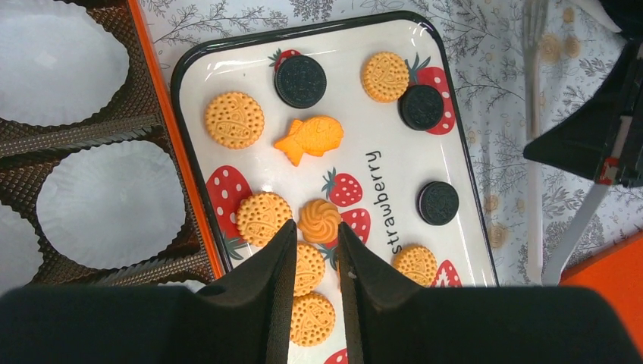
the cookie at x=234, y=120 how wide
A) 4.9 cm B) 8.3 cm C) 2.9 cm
A) 4.9 cm
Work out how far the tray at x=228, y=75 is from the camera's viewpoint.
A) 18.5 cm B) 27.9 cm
B) 27.9 cm
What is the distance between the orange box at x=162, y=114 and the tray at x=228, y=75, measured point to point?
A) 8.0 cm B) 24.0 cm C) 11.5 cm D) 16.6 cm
A) 8.0 cm
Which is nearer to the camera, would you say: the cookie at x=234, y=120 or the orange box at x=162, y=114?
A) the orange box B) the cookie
A) the orange box
